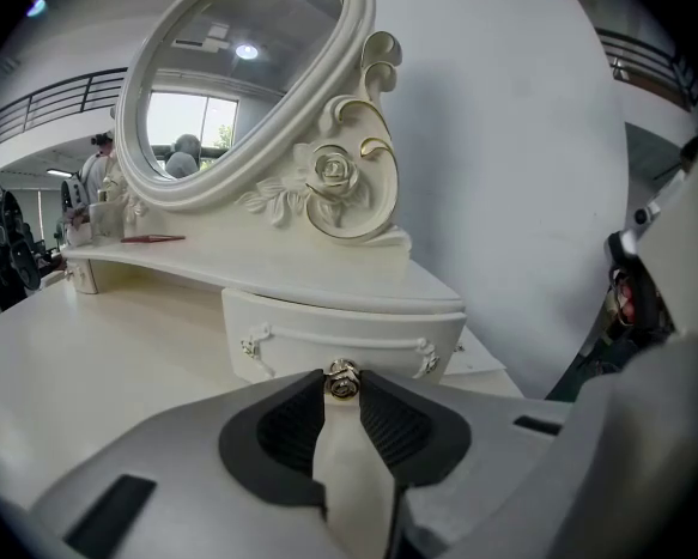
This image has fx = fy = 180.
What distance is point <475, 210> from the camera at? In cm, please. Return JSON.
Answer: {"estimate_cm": 36.2}
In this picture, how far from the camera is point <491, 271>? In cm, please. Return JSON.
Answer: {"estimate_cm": 35.5}
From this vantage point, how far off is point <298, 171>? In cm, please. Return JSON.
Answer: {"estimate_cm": 20.4}
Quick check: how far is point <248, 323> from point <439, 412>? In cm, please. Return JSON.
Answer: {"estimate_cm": 11.5}
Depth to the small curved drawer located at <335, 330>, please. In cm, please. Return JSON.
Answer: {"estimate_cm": 10.5}
